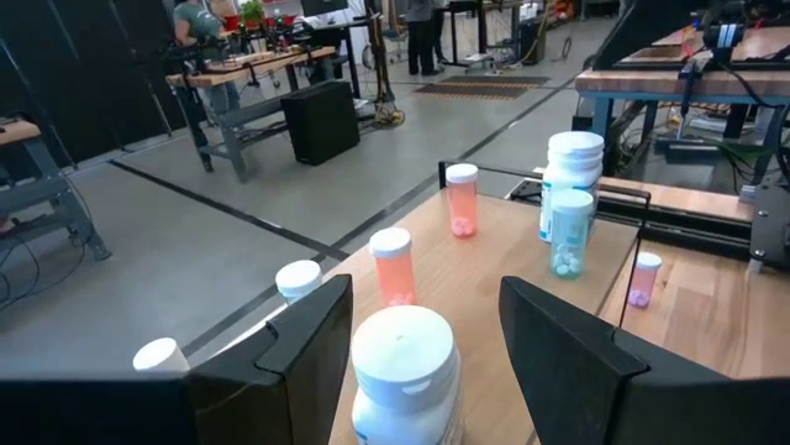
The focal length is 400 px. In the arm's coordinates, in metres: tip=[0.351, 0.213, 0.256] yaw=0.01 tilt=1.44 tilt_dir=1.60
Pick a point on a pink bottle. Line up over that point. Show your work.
Pink bottle: pixel (390, 240)
Going straight down, the gripper lands: below the image
Gap right in the image ≈ -0.023 m
Gap up in the image ≈ 0.129 m
Image right, in the arm's axes = (cos(yaw), sin(yaw)) = (cos(0.01), sin(0.01)) = (1.000, 0.010)
Image up, in the arm's axes = (-sin(yaw), cos(yaw)) = (-0.010, 1.000)
Move = gap right × image right + gap up × image up = -0.023 × (1.000, 0.010) + 0.129 × (-0.010, 1.000) = (-0.024, 0.129) m
Goal = tip + move = (0.351, 0.213) + (-0.024, 0.129) = (0.327, 0.342) m
Distance to move = √((-0.024)² + 0.129²) = 0.131 m
Lined up to begin with (within 0.02 m)? 0.131 ≥ 0.02, so no
